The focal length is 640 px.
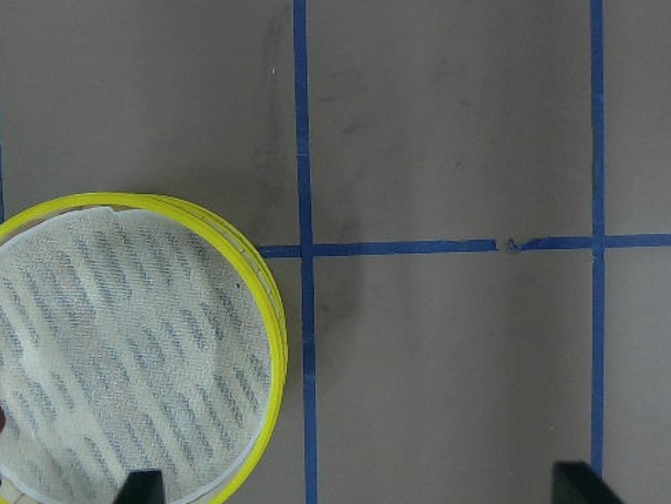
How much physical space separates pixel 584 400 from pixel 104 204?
412mm

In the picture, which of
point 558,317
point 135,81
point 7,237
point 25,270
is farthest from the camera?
point 558,317

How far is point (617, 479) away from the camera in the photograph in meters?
0.548

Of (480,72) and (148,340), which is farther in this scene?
(480,72)

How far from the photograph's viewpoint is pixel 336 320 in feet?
1.714

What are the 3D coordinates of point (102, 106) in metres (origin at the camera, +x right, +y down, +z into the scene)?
(-0.185, -0.115, 0.497)

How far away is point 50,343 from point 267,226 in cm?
18.3

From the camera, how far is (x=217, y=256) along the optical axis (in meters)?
0.427

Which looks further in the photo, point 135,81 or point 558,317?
point 558,317

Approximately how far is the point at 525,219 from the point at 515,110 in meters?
0.088

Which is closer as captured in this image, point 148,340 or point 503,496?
point 148,340

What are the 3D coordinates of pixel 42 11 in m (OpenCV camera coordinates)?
(-0.231, -0.189, 0.488)

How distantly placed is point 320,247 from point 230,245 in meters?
0.133

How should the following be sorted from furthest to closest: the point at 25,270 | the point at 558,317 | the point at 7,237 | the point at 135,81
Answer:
the point at 558,317 → the point at 135,81 → the point at 25,270 → the point at 7,237

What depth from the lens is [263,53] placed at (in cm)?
50.1

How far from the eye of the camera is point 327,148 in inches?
20.10

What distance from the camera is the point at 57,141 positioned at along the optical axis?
49.7cm

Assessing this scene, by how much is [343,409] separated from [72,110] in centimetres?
32.6

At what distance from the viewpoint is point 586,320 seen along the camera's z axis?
1.756 feet

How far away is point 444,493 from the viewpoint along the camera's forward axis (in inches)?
21.25

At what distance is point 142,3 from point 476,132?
28.4 centimetres

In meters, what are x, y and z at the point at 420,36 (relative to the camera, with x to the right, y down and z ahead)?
(0.068, -0.172, 0.508)

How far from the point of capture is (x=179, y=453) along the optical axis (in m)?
0.437
